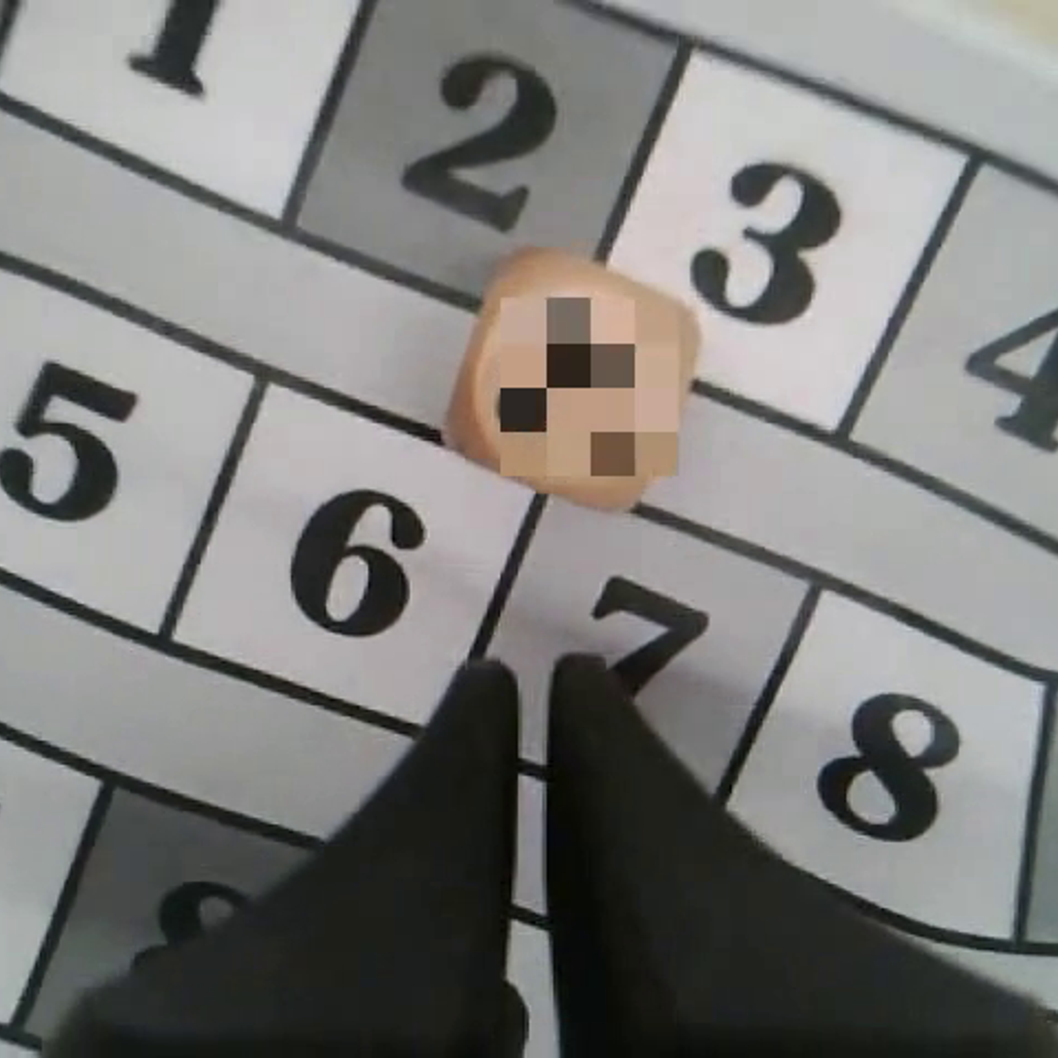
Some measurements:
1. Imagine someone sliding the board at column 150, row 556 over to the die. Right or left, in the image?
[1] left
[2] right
2
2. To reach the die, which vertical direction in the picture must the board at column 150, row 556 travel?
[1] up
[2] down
1
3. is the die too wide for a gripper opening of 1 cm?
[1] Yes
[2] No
1
